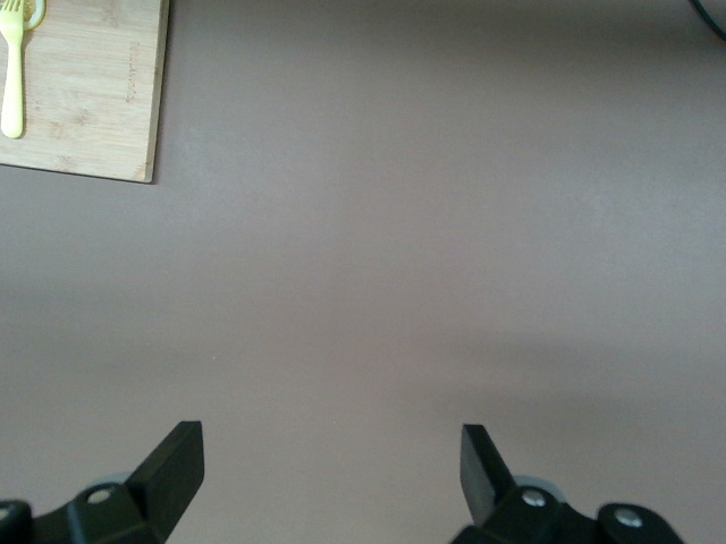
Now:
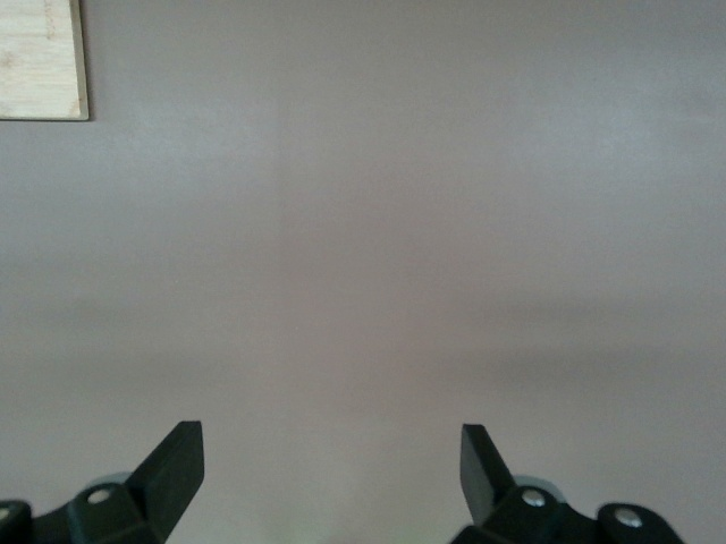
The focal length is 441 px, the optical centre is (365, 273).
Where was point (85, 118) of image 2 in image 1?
[148, 181]
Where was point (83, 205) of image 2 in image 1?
[130, 267]
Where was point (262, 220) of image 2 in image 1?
[314, 304]
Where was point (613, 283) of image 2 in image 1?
[674, 411]
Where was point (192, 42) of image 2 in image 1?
[268, 119]
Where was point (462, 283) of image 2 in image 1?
[515, 393]
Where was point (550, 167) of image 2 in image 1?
[619, 284]
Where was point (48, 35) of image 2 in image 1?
[127, 98]
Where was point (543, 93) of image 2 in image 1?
[618, 210]
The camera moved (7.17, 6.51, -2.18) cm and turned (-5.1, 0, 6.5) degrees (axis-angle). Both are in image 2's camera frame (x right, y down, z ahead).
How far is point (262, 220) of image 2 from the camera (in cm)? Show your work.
Match in image 1: (314, 304)
Lens distortion: small
With the camera's turn undone = (314, 304) rotated by (5.1, 0, -6.5) degrees = (316, 270)
Shift in x = 316 - 262 = 54 px
Pixels from centre = 316 - 365 = -49 px
Depth = (focal length * move right - pixels from centre * move ahead) / shift = (441 * 7.17 - (-49) * (-2.18)) / 54 = (3161.97 - 106.82) / 54 = 3055.15 / 54 = 56.6 cm
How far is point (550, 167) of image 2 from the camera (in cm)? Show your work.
Match in image 1: (619, 284)
Lens distortion: small
With the camera's turn undone = (619, 284) rotated by (5.1, 0, -6.5) degrees = (618, 216)
Shift in x = 618 - 550 = 68 px
Pixels from centre = 618 - 365 = 253 px
Depth = (focal length * move right - pixels from centre * move ahead) / shift = (441 * 7.17 - 253 * (-2.18)) / 68 = (3161.97 - (-551.54)) / 68 = 3713.51 / 68 = 54.6 cm
